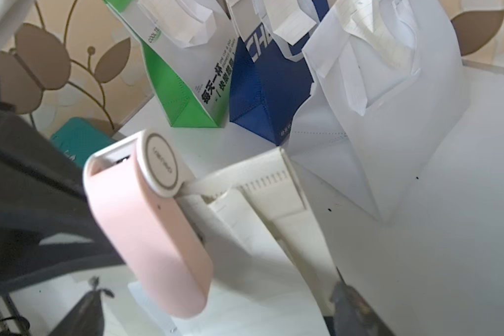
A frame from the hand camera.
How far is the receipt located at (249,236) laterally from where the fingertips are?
right by 0.5 in
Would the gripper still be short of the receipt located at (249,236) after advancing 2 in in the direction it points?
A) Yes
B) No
B)
